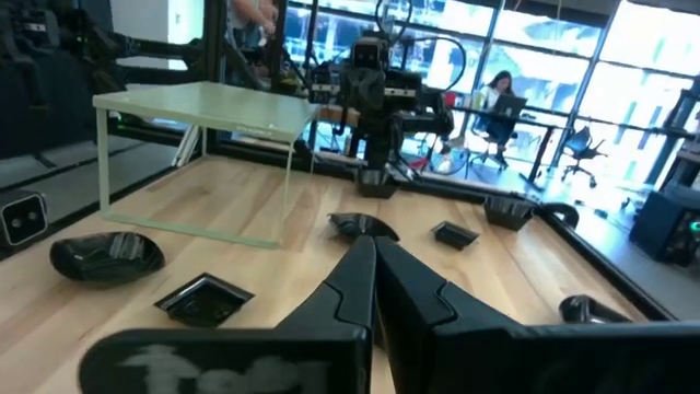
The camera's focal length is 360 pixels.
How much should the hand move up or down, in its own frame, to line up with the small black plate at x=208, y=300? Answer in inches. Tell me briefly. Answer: Move the gripper 5.9 in down.
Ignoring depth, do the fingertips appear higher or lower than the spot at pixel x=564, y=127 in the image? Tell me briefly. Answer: In the image, the fingertips appear lower than the spot at pixel x=564, y=127.
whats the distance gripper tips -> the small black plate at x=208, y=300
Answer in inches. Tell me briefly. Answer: That's about 10.6 in.
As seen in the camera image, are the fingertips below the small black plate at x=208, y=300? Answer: No.
